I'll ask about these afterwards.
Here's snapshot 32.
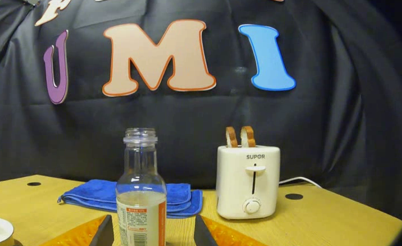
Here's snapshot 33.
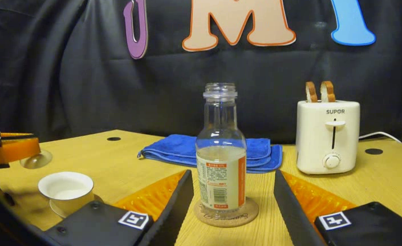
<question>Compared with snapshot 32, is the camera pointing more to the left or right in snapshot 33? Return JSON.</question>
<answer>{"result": "left"}</answer>
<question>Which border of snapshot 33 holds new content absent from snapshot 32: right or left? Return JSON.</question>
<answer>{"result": "left"}</answer>
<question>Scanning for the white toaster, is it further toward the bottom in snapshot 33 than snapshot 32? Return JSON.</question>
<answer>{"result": "no"}</answer>
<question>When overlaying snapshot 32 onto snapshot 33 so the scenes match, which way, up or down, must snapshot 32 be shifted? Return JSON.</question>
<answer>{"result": "up"}</answer>
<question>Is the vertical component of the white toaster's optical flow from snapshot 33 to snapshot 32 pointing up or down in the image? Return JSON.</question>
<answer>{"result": "down"}</answer>
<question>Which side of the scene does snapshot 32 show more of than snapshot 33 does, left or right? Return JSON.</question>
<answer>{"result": "right"}</answer>
